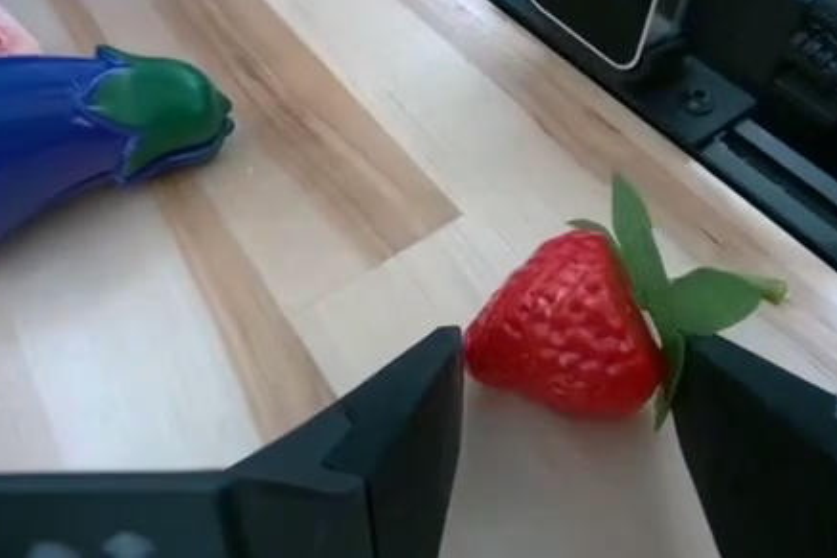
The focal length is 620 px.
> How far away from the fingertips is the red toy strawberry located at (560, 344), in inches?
0.2
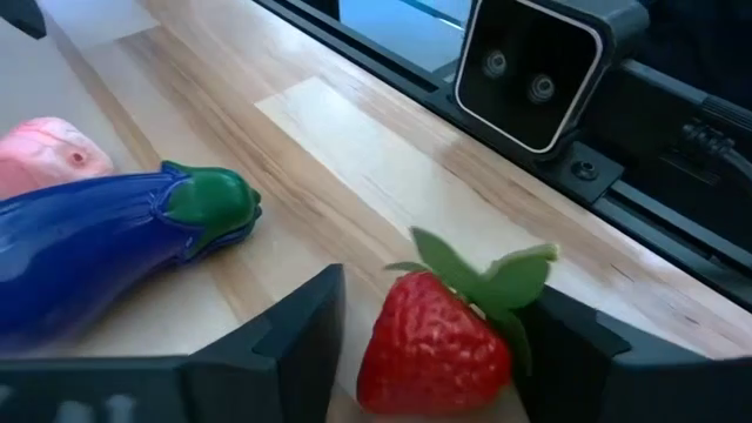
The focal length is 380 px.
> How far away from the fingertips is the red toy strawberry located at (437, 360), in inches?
1.2
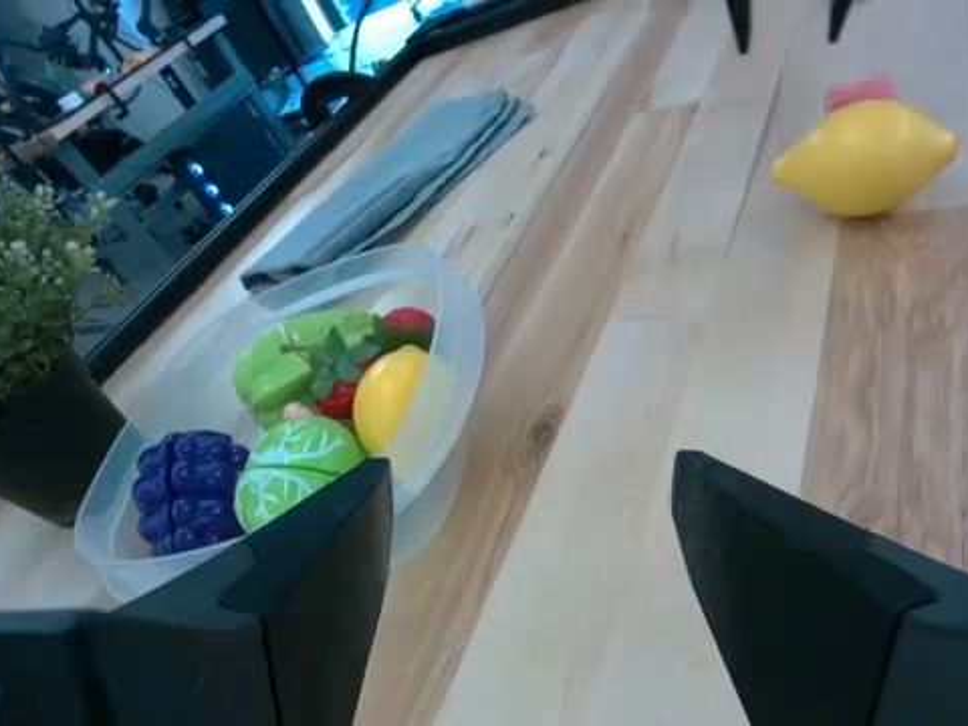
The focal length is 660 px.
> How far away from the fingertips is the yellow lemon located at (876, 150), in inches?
8.9
